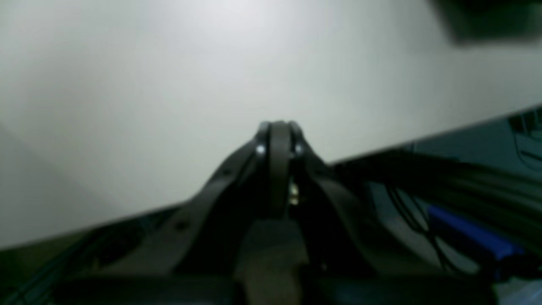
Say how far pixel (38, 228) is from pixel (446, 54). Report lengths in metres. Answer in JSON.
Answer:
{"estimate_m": 0.353}
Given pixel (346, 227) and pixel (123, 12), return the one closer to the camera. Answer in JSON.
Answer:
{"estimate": "pixel (346, 227)"}
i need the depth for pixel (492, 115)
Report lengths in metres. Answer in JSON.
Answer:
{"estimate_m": 0.178}
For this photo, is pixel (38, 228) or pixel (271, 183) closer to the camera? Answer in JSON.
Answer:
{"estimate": "pixel (271, 183)"}
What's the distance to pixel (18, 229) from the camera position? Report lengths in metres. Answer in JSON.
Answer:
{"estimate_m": 0.186}
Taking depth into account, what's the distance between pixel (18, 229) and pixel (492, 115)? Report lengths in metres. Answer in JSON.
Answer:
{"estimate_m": 0.394}
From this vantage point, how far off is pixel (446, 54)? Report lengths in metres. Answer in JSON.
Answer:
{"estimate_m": 0.173}
